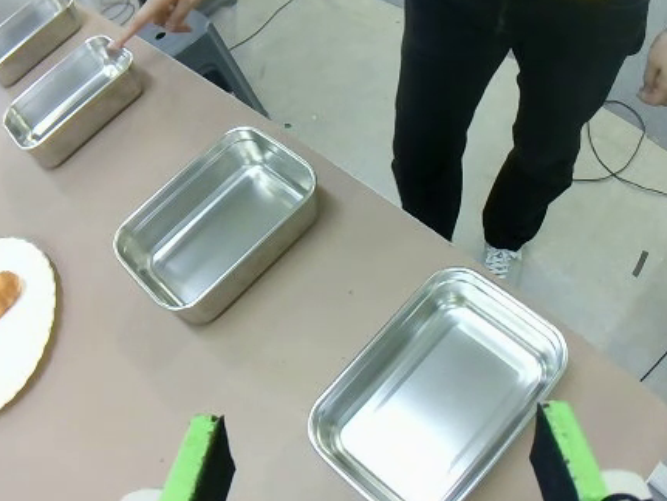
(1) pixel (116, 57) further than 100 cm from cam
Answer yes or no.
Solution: No
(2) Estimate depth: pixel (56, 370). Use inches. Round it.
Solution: 20 in
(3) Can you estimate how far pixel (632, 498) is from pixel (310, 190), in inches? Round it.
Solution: 17 in
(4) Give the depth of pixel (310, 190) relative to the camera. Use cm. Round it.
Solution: 49 cm
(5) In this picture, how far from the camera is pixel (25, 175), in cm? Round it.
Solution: 67 cm
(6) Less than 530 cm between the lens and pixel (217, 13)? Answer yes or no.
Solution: Yes
